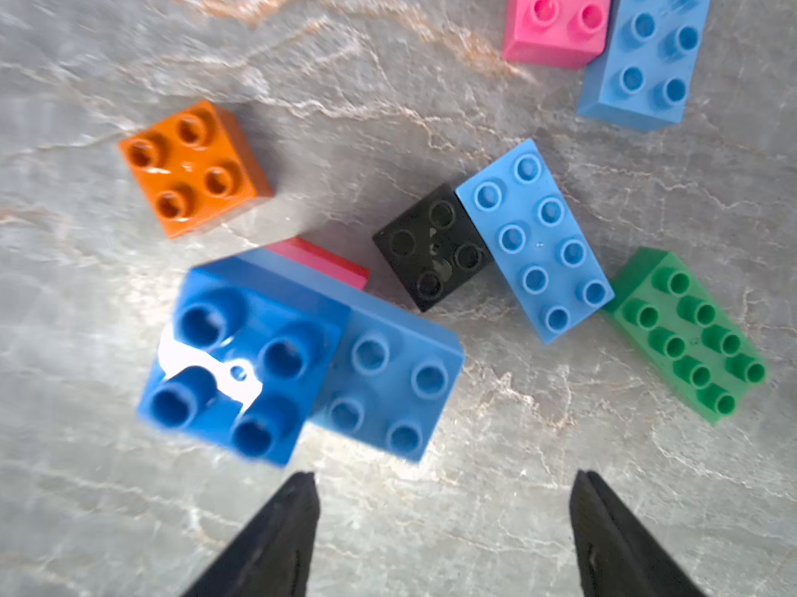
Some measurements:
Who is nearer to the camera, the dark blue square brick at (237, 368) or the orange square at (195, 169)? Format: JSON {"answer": "dark blue square brick"}
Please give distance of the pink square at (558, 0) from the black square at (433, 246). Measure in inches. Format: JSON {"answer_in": 3.4}
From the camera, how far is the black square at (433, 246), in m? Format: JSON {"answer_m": 0.139}
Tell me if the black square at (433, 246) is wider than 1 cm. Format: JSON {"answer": true}
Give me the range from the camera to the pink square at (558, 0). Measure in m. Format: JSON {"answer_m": 0.134}
